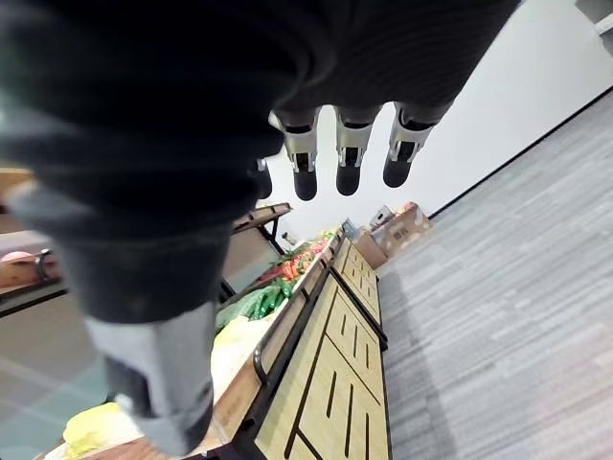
Operator: The spot at pixel x=570, y=299 further away than the spot at pixel x=143, y=77? Return a boolean.
Robot: True
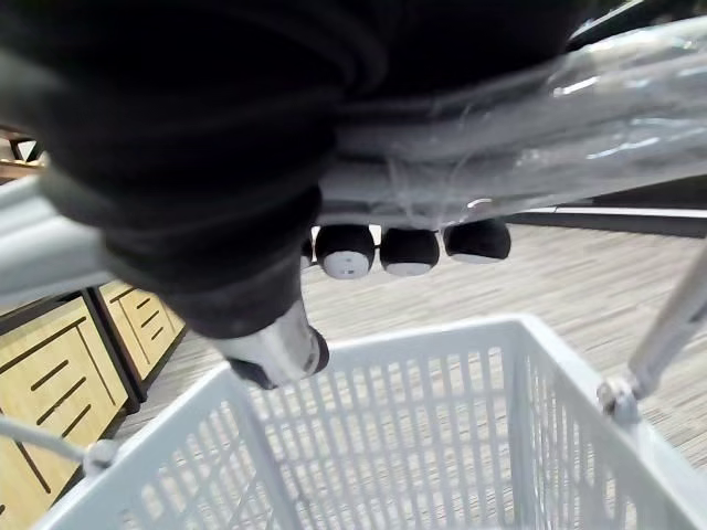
Operator: The spot at pixel x=37, y=398 further away than the spot at pixel x=185, y=307? Return a boolean.
Robot: True
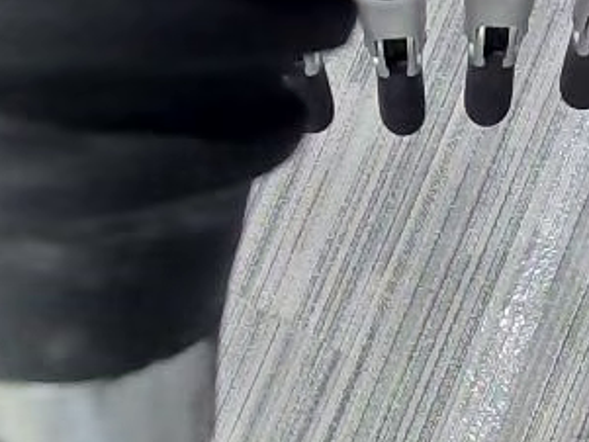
Operator: The spot at pixel x=253, y=282 further away than the spot at pixel x=182, y=137? Return a boolean.
Robot: True
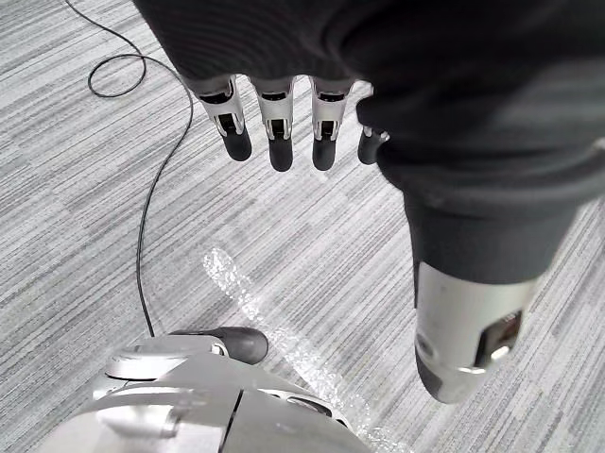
Operator: The spot at pixel x=376, y=122 further away than the spot at pixel x=16, y=288? Return a boolean.
Robot: False
